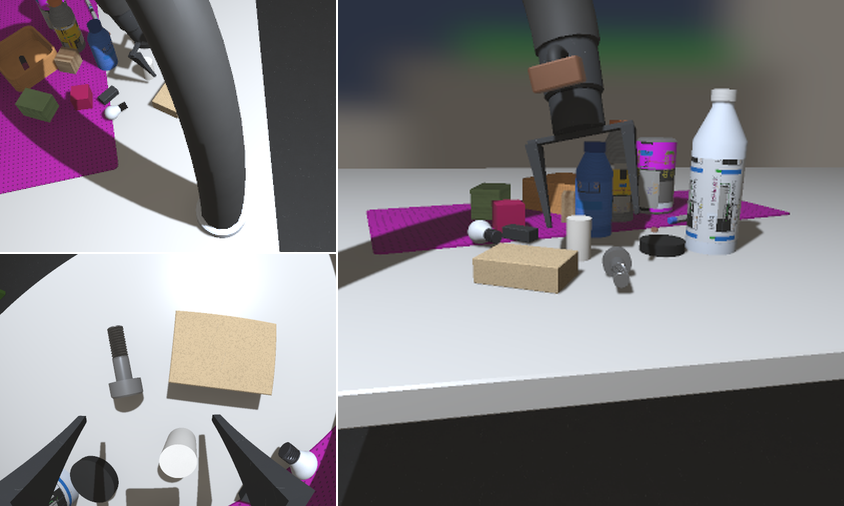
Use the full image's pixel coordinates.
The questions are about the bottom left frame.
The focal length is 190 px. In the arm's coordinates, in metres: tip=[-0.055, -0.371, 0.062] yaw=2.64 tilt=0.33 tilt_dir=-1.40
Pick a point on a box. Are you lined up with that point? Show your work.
Box: pixel (223, 352)
Where the gripper would land: (160, 407)
Offset right in the image ≈ 0.056 m
Offset up in the image ≈ 0.049 m
Image right, in the arm's axes = (cos(yaw), sin(yaw)) = (cos(2.64), sin(2.64)) = (-0.877, 0.481)
Image up, in the arm's axes = (-sin(yaw), cos(yaw)) = (-0.481, -0.877)
Move = offset right × image right + offset up × image up = 0.056 × (-0.877, 0.481) + 0.049 × (-0.481, -0.877) = (-0.073, -0.016) m
New position = tip + move = (-0.055, -0.371) + (-0.073, -0.016) = (-0.128, -0.387) m
Length of the move = √((-0.073)² + (-0.016)²) = 0.075 m
Lined up (within 0.02 m)? 0.075 ≥ 0.02, so no
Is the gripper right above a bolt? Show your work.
Bolt: pixel (121, 367)
Where the gripper would land: (160, 407)
Offset right in the image ≈ -0.031 m
Offset up in the image ≈ 0.039 m
Image right, in the arm's axes = (cos(yaw), sin(yaw)) = (cos(2.64), sin(2.64)) = (-0.877, 0.481)
Image up, in the arm's axes = (-sin(yaw), cos(yaw)) = (-0.481, -0.877)
Move = offset right × image right + offset up × image up = -0.031 × (-0.877, 0.481) + 0.039 × (-0.481, -0.877) = (0.008, -0.049) m
New position = tip + move = (-0.055, -0.371) + (0.008, -0.049) = (-0.047, -0.420) m
Length of the move = √(0.008² + (-0.049)²) = 0.050 m
Lined up (within 0.02 m)? 0.050 ≥ 0.02, so no
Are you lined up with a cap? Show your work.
Cap: pixel (94, 479)
Where the gripper would land: (160, 407)
Offset right in the image ≈ -0.071 m
Offset up in the image ≈ -0.081 m
Image right, in the arm's axes = (cos(yaw), sin(yaw)) = (cos(2.64), sin(2.64)) = (-0.877, 0.481)
Image up, in the arm's axes = (-sin(yaw), cos(yaw)) = (-0.481, -0.877)
Move = offset right × image right + offset up × image up = -0.071 × (-0.877, 0.481) + (-0.081) × (-0.481, -0.877) = (0.101, 0.037) m
New position = tip + move = (-0.055, -0.371) + (0.101, 0.037) = (0.046, -0.334) m
Length of the move = √(0.101² + 0.037²) = 0.108 m
Lined up (within 0.02 m)? 0.108 ≥ 0.02, so no
